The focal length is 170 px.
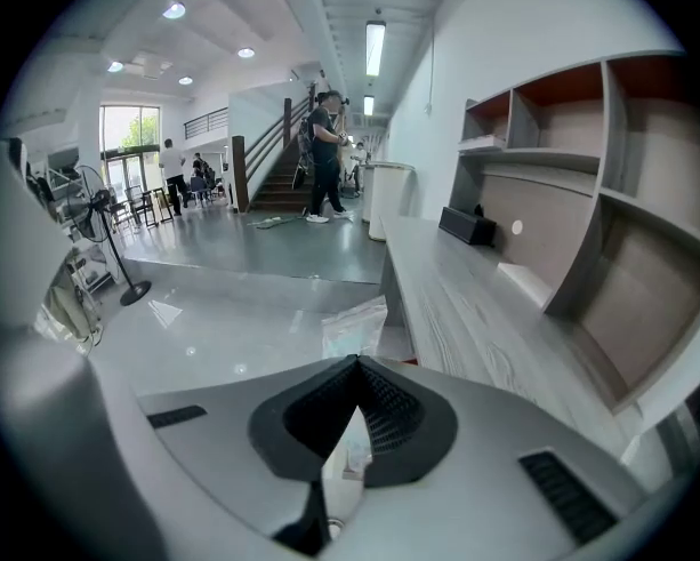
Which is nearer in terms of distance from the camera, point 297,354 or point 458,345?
point 458,345

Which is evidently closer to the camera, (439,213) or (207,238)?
(439,213)

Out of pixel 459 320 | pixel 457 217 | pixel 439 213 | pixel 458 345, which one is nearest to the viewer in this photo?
pixel 458 345

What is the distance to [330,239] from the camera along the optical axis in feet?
5.665

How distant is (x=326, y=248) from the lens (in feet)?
5.005

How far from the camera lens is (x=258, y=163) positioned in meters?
2.783

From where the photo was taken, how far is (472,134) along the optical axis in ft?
1.602

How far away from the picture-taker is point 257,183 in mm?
2900

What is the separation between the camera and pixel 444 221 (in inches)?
26.11

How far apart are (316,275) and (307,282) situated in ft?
0.252

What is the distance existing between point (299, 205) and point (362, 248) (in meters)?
1.794

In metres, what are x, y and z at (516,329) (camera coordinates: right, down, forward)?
(0.282, 0.087, 0.215)

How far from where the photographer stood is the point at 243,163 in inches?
93.24

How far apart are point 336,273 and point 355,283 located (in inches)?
6.63

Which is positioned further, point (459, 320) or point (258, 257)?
point (258, 257)

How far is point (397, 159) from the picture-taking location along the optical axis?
256.6 cm

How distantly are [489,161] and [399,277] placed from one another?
69.4cm

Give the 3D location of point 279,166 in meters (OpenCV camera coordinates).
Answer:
(-1.618, -2.537, 3.278)

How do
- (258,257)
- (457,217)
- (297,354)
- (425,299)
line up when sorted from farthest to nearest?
(258,257) > (297,354) > (457,217) > (425,299)

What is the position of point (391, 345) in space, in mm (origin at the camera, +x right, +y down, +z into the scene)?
(254, 410, 1024)

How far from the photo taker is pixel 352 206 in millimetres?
3401

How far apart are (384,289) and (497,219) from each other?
0.672m

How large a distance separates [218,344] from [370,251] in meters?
1.354
